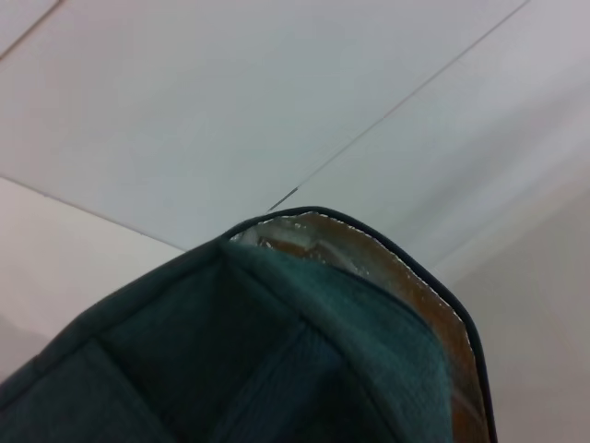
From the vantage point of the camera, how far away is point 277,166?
1.977 feet

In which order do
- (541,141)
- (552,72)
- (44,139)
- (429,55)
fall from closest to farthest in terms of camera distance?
(44,139) < (429,55) < (552,72) < (541,141)

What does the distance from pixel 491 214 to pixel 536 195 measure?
5.82 inches

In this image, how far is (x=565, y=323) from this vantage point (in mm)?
1544

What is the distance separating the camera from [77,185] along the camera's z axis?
46.5 centimetres

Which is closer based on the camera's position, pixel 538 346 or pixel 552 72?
pixel 552 72

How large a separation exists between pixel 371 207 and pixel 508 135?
260 mm

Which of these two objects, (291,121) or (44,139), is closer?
(44,139)

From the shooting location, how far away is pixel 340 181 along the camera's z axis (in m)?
0.709

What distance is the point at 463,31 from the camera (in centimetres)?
59.4

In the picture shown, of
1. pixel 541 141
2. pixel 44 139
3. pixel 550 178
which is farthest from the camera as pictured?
pixel 550 178

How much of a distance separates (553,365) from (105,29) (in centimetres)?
152.6

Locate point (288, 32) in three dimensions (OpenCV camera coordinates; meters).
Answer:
(-0.001, -0.154, 0.457)

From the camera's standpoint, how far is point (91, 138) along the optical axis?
43.4cm

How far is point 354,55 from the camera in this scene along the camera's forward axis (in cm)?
52.6

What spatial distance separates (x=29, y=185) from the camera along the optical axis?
1.436 ft

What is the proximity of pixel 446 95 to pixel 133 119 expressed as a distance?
1.314ft

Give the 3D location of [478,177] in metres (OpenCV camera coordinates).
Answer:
(0.328, -0.079, 0.981)

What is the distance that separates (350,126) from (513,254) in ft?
3.709

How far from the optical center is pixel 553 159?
1.133 metres

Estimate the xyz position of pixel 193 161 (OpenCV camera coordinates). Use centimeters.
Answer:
(-8.9, -5.7, 51.9)

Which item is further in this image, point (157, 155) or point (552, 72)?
point (552, 72)

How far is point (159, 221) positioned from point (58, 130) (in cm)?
17.4
